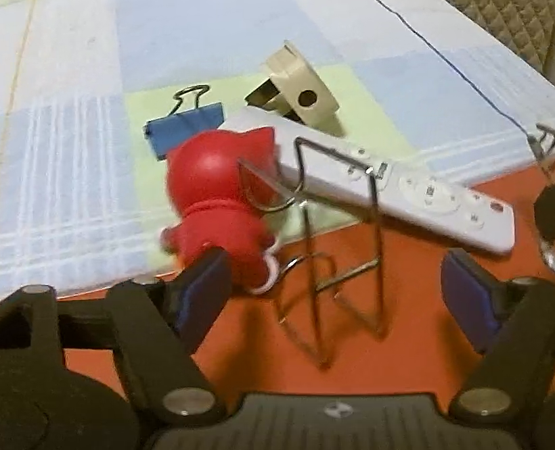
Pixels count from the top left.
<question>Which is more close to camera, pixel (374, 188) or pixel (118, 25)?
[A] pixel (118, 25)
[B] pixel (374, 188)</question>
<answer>B</answer>
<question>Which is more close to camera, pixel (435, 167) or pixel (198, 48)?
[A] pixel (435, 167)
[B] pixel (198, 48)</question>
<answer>A</answer>
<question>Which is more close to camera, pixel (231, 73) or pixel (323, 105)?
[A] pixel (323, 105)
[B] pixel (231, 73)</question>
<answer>A</answer>
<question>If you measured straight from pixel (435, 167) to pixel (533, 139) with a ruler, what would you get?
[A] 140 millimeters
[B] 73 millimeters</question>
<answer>B</answer>
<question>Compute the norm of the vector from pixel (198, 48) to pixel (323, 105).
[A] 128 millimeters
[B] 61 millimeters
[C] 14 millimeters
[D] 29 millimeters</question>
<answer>A</answer>
